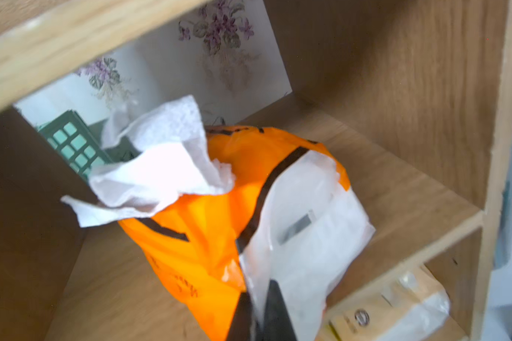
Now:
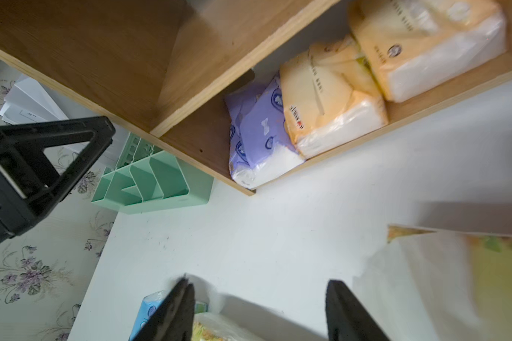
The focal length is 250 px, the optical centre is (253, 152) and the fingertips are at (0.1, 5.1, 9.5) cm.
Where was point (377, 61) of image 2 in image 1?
[347, 330]
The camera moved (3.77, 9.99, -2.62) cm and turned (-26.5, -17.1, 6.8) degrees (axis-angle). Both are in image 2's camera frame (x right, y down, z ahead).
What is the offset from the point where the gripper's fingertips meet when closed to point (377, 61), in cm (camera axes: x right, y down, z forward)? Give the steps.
Same point in image 1: (347, 330)
Lens distortion: small, but non-square pixels can throw off triangulation
Depth: about 22.9 cm
Right of the camera: about 11.4 cm
Down from the camera: about -7.8 cm
Offset = (right, down, depth) - fingertips = (11.4, -7.8, 22.9) - (0.1, 5.1, 9.5) = (11.3, -12.9, 13.4) cm
Between the fingers? no
